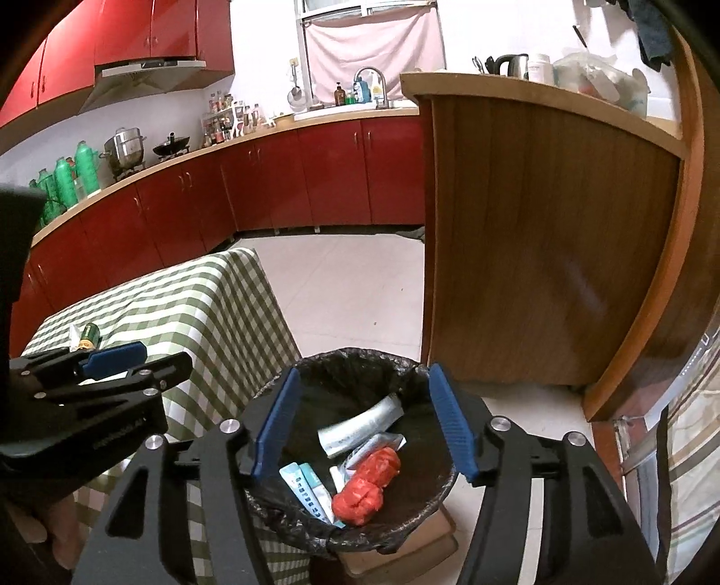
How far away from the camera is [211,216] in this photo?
5.356 ft

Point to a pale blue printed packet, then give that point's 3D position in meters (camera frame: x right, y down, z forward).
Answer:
(303, 488), at (-0.061, 0.189, 0.232)

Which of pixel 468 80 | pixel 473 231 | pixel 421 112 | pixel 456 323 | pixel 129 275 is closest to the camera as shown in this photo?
pixel 468 80

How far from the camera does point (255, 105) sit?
1.687 m

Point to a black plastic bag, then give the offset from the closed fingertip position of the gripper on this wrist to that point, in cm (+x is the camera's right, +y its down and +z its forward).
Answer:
[407,373], offset (4.6, 4.1, 16.4)

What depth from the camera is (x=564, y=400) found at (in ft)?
2.156

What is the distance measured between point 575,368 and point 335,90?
2276mm

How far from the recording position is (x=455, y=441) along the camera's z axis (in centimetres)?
8.0

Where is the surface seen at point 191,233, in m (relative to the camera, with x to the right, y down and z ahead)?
(-1.105, -0.442, 1.477)

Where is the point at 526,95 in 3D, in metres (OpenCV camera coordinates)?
(0.242, -0.309, 0.268)

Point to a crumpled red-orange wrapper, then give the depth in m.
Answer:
(367, 485), 0.230 m

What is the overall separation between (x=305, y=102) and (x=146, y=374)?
229.8 cm

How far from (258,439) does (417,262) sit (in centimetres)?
136.6

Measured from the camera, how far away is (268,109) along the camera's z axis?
5.652 feet

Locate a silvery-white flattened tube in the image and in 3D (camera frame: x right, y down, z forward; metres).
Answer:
(360, 427), at (-0.004, 0.141, 0.291)

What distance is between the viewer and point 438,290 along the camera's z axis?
56.3cm

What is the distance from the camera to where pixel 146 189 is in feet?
3.511

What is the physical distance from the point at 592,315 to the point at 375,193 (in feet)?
4.424

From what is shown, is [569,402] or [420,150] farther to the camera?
[420,150]

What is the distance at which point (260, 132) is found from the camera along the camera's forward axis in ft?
4.659
